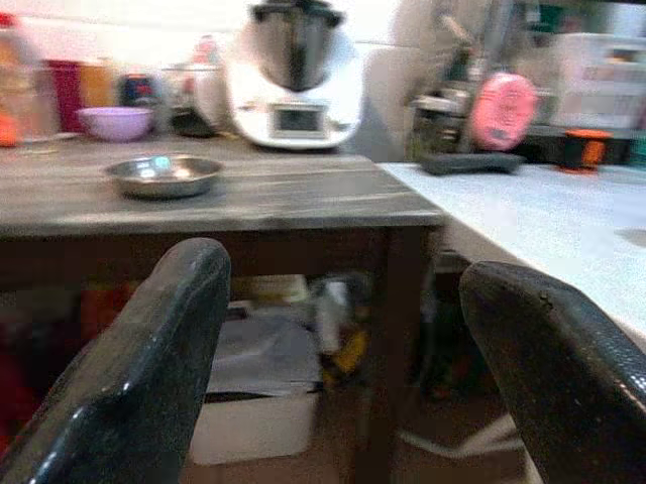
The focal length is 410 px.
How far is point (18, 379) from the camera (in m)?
0.836
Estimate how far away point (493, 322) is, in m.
0.090
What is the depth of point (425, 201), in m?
0.591
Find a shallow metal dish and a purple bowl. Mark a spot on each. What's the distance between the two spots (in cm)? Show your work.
Shallow metal dish: pixel (194, 182), depth ~ 52.5 cm
Purple bowl: pixel (117, 125), depth ~ 85.4 cm
Offset in the image plane ~ 31.8 cm
Depth offset = 85.4 - 52.5 = 32.9 cm
Straight-line distance = sqrt(offset in the image plane**2 + depth offset**2) = sqrt(31.8**2 + 32.9**2) = 45.8 cm
